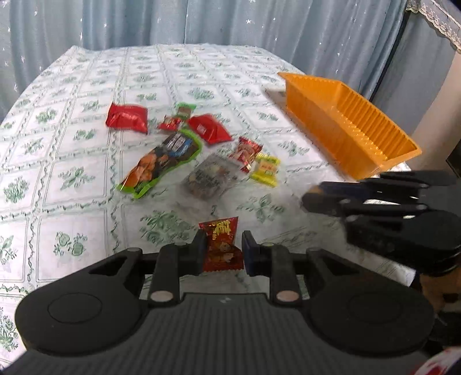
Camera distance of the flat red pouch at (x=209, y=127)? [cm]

about 28.5 cm

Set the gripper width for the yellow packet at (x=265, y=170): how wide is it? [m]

about 0.029 m

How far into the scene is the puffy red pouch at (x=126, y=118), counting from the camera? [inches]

about 10.5 in

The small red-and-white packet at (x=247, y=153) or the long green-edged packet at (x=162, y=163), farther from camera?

the small red-and-white packet

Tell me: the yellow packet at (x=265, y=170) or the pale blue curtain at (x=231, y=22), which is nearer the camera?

the yellow packet

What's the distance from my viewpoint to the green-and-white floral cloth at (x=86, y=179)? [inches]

about 8.5 in

